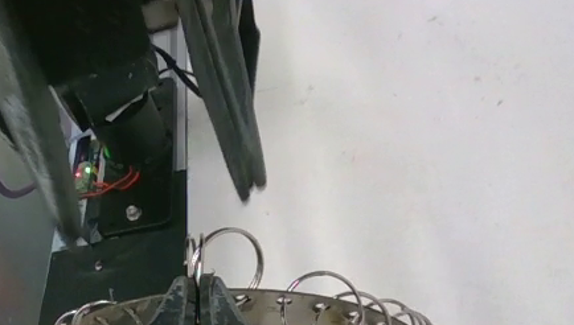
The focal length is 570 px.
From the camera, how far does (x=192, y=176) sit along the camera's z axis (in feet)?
1.67

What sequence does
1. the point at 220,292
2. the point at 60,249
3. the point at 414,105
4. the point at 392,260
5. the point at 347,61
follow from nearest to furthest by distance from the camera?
the point at 220,292
the point at 392,260
the point at 60,249
the point at 414,105
the point at 347,61

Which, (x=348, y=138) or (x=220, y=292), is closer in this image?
(x=220, y=292)

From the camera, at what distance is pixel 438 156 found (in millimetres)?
478

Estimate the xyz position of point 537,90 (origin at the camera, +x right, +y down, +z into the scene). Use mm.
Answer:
(202, -57, 508)

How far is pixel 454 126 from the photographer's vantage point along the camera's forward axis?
49.7 cm

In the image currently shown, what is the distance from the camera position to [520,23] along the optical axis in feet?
1.87

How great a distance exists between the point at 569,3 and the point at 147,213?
42.8 cm

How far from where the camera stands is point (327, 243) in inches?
17.21

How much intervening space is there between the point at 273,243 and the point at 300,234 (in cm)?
2.3

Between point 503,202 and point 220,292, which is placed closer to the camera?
point 220,292

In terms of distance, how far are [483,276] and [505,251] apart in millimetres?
26

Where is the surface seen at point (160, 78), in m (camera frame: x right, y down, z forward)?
(-0.136, -0.089, 0.608)

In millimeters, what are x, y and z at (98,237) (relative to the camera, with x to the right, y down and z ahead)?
(-164, 64, 477)

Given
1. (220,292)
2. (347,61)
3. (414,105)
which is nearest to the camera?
(220,292)

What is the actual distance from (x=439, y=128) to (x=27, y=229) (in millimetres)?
376

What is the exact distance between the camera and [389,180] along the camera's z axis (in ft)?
1.54

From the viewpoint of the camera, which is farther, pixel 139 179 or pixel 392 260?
pixel 139 179

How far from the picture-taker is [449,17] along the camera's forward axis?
1.947 feet

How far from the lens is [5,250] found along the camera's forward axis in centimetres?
48.7

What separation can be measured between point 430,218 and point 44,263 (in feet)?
1.05

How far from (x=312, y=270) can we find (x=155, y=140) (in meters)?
0.20

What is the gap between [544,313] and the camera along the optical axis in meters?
0.38
